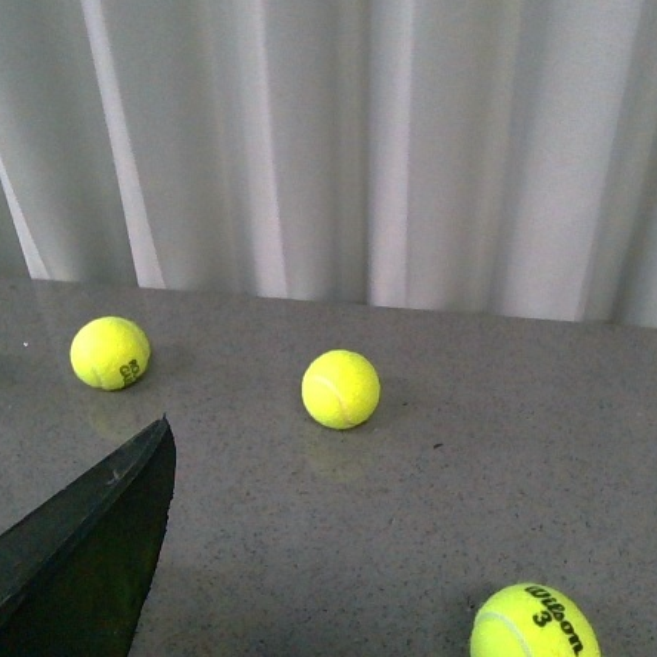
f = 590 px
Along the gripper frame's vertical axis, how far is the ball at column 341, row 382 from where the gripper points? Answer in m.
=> It's 0.234 m down.
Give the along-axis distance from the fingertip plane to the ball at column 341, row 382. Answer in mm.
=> Roughly 326 mm ahead of the tips.
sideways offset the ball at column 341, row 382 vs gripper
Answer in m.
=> 0.028 m left, approximately.
